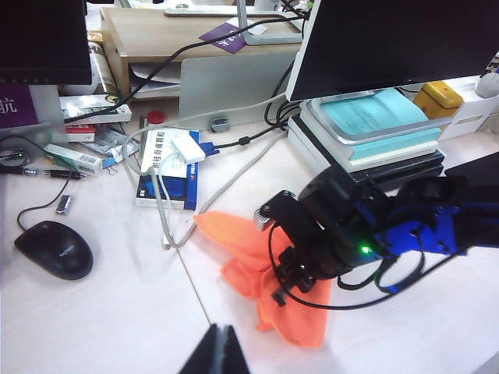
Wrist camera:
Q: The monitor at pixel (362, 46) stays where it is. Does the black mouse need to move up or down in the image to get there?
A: up
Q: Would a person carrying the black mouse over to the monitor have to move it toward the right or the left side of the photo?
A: right
